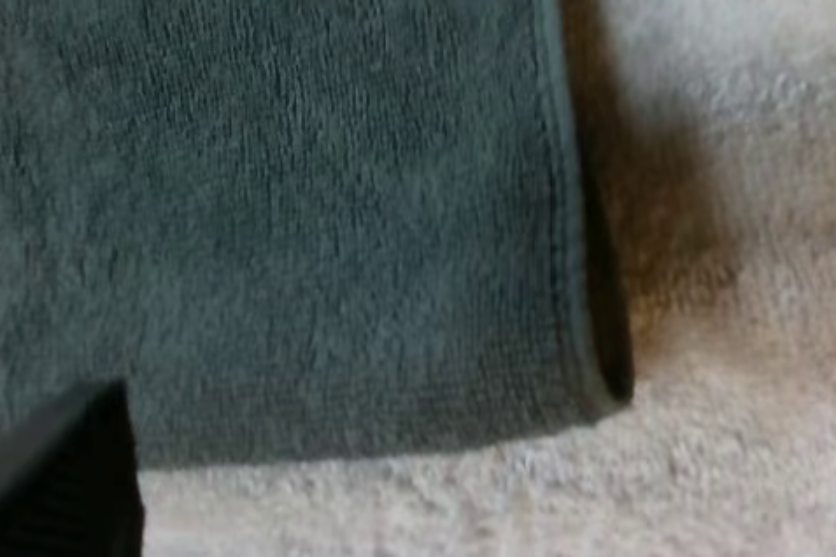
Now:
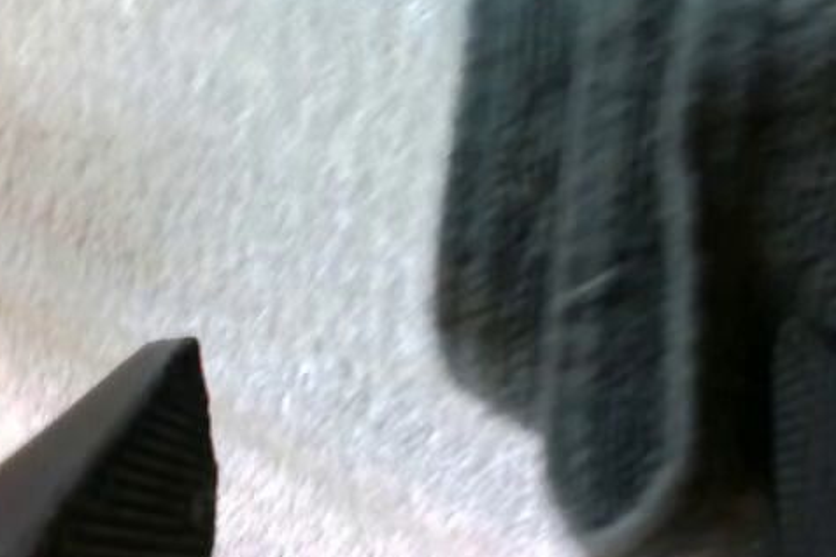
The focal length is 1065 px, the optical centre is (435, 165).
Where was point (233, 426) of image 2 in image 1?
out of view
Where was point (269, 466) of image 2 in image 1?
out of view
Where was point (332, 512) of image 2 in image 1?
out of view
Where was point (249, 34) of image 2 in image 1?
out of view
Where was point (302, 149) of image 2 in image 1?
out of view
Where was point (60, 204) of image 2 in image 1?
out of view
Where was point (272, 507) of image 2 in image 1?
out of view
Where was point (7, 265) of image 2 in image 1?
out of view
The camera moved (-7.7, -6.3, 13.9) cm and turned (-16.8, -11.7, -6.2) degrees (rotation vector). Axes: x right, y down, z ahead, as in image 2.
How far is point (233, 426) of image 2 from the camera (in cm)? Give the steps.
Match in image 1: out of view, so can't triangulate
Depth by eye ≈ 24.5 cm
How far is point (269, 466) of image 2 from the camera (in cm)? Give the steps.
Match in image 1: out of view, so can't triangulate
Depth by eye ≈ 24.1 cm
